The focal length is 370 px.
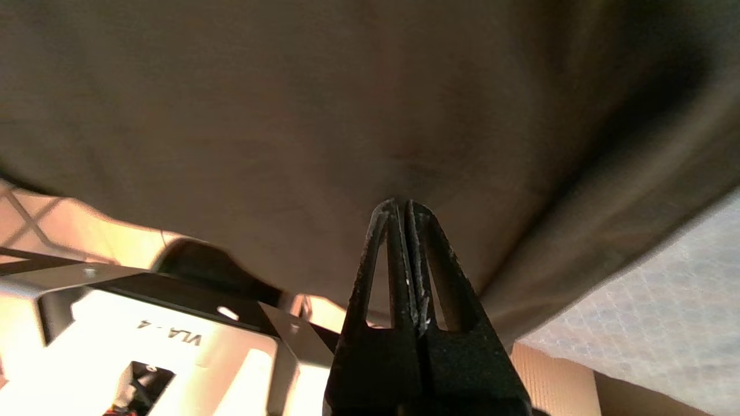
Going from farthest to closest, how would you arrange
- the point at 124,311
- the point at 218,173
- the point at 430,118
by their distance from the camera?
1. the point at 124,311
2. the point at 218,173
3. the point at 430,118

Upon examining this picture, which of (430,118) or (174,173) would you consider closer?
(430,118)

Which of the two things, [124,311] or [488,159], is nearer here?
[488,159]

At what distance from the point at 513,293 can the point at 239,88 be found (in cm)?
12.5

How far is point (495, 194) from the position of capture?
0.124m

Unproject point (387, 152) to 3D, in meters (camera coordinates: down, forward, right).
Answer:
(-0.019, 0.125, 0.005)

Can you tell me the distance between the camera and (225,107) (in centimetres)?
12.9

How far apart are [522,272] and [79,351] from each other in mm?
400

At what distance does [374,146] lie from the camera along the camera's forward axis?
12.4cm

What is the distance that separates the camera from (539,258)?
12.8cm

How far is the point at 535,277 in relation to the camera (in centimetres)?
13.5

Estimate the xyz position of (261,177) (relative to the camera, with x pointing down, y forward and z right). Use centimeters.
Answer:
(-1.3, 14.7, -4.4)

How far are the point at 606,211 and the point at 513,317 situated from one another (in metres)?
0.068

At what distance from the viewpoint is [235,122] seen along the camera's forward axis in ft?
0.434

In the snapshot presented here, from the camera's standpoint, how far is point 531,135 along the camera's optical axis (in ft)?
0.355

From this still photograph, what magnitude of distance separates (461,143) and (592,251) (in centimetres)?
5.8

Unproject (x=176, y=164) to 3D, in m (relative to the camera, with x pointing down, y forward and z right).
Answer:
(-0.019, 0.154, -0.081)

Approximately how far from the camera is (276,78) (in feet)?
0.386

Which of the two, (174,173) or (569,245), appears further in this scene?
(174,173)

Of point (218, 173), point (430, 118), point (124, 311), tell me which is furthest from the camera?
point (124, 311)

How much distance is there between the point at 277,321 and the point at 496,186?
32.4 centimetres

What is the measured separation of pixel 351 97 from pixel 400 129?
1.8cm

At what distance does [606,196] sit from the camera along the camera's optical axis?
10.7 centimetres
